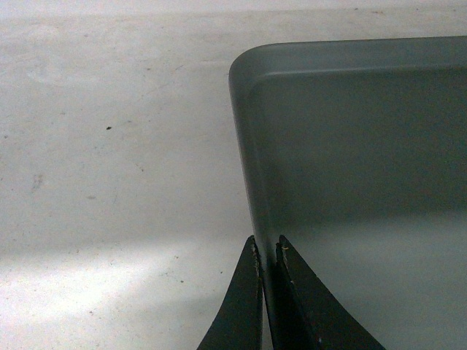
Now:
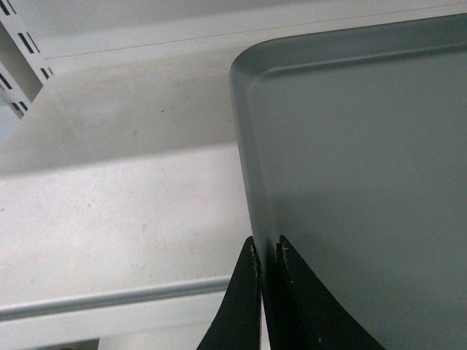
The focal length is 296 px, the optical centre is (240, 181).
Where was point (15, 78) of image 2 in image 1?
out of view
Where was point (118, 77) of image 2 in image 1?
[15, 61]
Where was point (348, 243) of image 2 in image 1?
moved
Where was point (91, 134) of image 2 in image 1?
out of view
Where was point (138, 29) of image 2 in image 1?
out of view
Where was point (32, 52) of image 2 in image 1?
out of view
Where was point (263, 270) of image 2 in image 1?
on the gripper
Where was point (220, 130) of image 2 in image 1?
[241, 242]
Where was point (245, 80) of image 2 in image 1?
moved
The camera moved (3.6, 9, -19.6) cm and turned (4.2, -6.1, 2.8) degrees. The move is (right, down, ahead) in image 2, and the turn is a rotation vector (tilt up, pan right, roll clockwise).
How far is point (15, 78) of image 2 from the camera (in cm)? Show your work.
Match in image 1: out of view, so can't triangulate
Estimated depth ≈ 48.0 cm
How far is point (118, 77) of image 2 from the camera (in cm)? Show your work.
Match in image 1: (15, 61)
Lens distortion: small
Corrected for the turn = (15, 61) rotated by (-4.2, 6.1, -2.8) degrees = (61, 102)
Parallax in x = 61 - 118 = -57 px
Pixels from centre = 61 - 240 = -179 px
Depth = (focal length · move right - pixels from centre · move ahead) / parallax = (296 · 3.6 - (-179) · (-19.6)) / (-57) = (1065.6 - 3508.4) / (-57) = -2442.8 / (-57) = 42.9 cm
